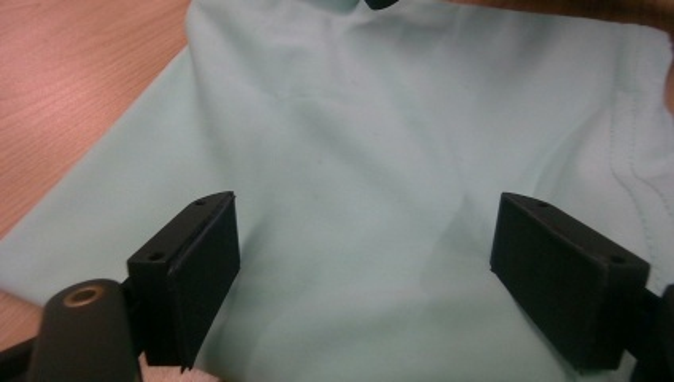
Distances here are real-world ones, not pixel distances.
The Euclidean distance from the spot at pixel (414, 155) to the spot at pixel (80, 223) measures 4.8 inches.
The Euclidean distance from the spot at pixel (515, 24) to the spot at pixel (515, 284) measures 5.8 inches.
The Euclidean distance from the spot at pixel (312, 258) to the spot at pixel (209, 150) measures 2.4 inches.
